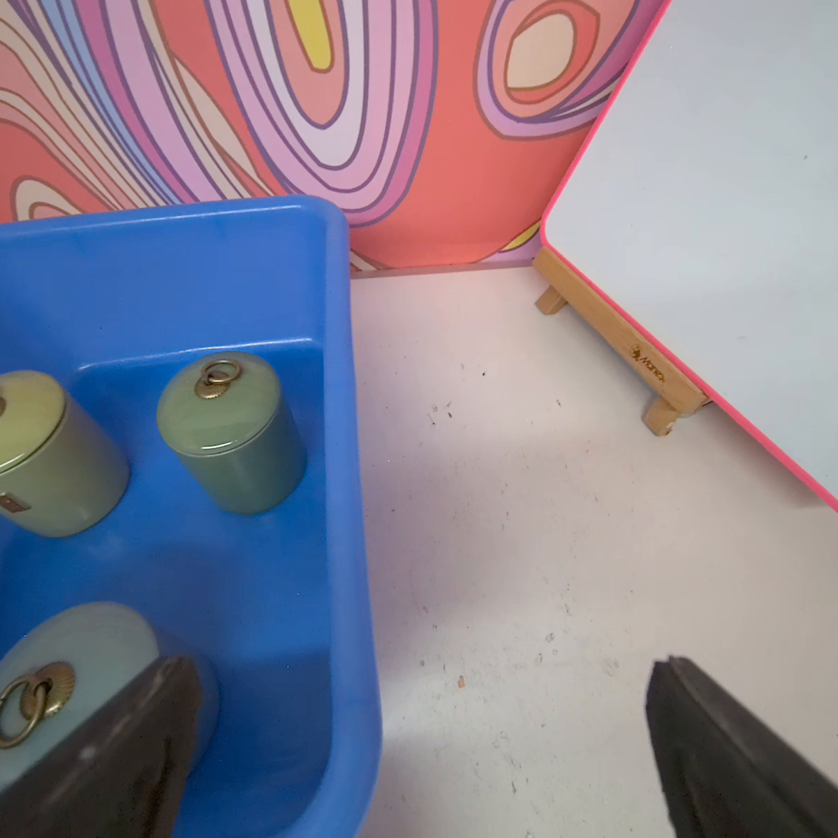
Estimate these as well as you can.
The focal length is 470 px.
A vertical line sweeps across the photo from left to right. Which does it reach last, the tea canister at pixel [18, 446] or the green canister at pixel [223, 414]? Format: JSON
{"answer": "the green canister"}
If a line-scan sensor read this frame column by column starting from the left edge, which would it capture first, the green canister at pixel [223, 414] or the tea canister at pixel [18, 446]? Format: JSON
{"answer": "the tea canister"}
